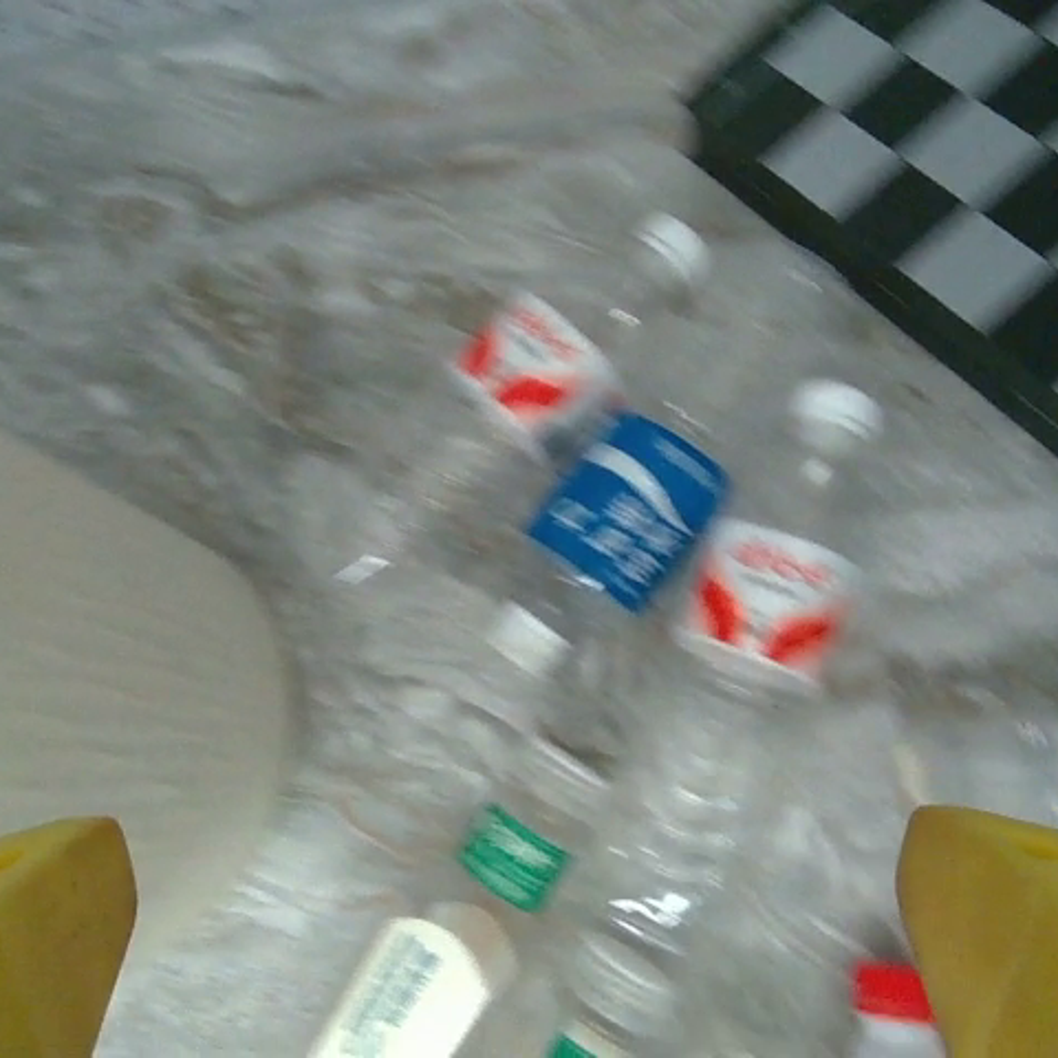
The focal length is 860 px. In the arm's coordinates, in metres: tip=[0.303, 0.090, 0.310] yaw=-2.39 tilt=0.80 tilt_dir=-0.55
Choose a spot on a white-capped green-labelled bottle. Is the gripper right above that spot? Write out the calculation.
White-capped green-labelled bottle: pixel (433, 968)
Going straight down, the gripper lands at: (698, 826)
Error right in the picture: about -0.097 m
Error up in the picture: about -0.048 m
Picture right, in the arm's axes = (cos(yaw), sin(yaw)) = (cos(-2.39), sin(-2.39)) = (-0.731, -0.683)
Picture up, in the arm's axes = (-sin(yaw), cos(yaw)) = (0.683, -0.731)
Move = error right * picture right + error up * picture up = -0.097 * (-0.731, -0.683) + (-0.048) * (0.683, -0.731) = (0.038, 0.101) m
New position = tip + move = (0.303, 0.090) + (0.038, 0.101) = (0.341, 0.191) m
Distance to move = sqrt(0.038^2 + 0.101^2) = 0.108 m
Lined up (within 0.02 m)? 0.108 >= 0.02, so no
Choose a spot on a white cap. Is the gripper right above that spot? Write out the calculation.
White cap: pixel (664, 232)
Going straight down, the gripper lands at: (698, 826)
Error right in the picture: about 0.009 m (measured parallel to the ground, though from here the point appears left of the landing spot)
Error up in the picture: about 0.254 m
Picture right, in the arm's axes = (cos(yaw), sin(yaw)) = (cos(-2.39), sin(-2.39)) = (-0.731, -0.683)
Picture up, in the arm's axes = (-sin(yaw), cos(yaw)) = (0.683, -0.731)
Move = error right * picture right + error up * picture up = 0.009 * (-0.731, -0.683) + 0.254 * (0.683, -0.731) = (0.167, -0.192) m
New position = tip + move = (0.303, 0.090) + (0.167, -0.192) = (0.470, -0.102) m
Distance to move = sqrt(0.167^2 + (-0.192)^2) = 0.254 m
Lined up (within 0.02 m)? 0.254 >= 0.02, so no
